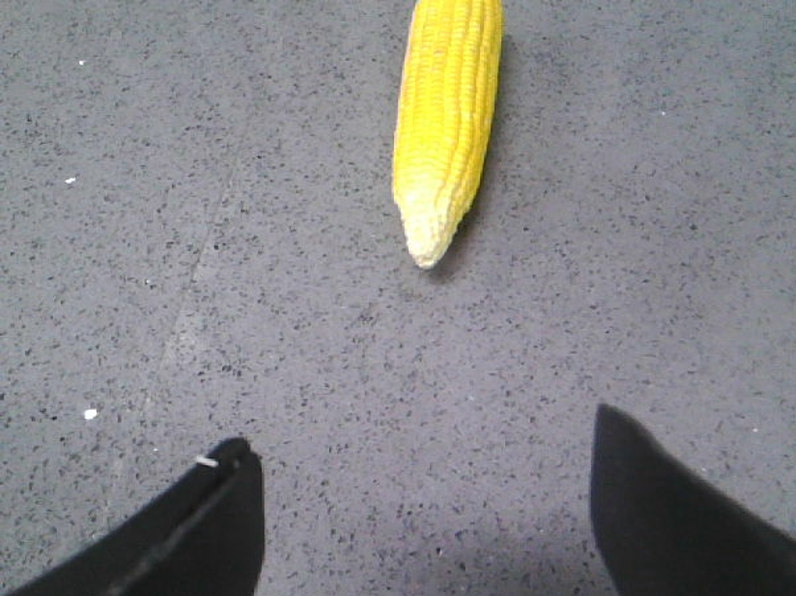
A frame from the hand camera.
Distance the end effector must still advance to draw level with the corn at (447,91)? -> ~0.227m.
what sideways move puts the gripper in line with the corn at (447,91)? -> 0.009m right.
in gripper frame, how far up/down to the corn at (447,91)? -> 0.056m up.
